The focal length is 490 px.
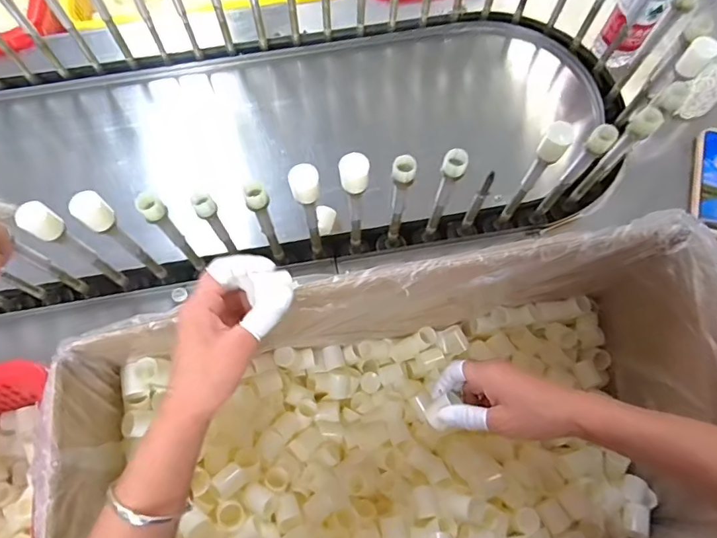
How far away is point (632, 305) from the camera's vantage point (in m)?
0.59

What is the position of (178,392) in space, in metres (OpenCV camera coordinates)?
(-0.136, 0.093, 0.368)

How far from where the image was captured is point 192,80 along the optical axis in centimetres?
77.4

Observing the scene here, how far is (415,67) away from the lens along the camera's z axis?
34.23 inches

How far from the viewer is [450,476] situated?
23.53 inches

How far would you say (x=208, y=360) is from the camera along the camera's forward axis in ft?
1.23

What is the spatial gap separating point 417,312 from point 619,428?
26.4 centimetres

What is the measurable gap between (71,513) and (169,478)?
0.405 ft

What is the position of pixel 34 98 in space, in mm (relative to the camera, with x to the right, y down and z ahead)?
(-507, -268, 749)

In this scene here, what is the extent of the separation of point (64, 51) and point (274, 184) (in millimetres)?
383

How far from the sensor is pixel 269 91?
32.44 inches

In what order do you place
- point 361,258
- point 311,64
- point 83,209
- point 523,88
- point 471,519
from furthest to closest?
point 523,88 > point 311,64 > point 361,258 > point 471,519 > point 83,209

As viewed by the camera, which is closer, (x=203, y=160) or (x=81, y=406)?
(x=81, y=406)

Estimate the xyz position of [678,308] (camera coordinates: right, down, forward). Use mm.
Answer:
(325, 40, 509)

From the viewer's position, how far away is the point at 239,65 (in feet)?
2.52

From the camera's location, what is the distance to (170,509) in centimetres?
36.3

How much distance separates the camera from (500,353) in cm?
67.5

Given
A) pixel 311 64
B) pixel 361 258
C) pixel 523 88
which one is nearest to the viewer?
pixel 361 258

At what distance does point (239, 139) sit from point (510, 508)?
0.69 m

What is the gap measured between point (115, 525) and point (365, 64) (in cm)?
75.0

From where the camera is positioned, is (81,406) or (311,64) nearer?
(81,406)

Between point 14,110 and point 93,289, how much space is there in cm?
36.3

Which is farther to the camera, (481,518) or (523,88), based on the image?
(523,88)
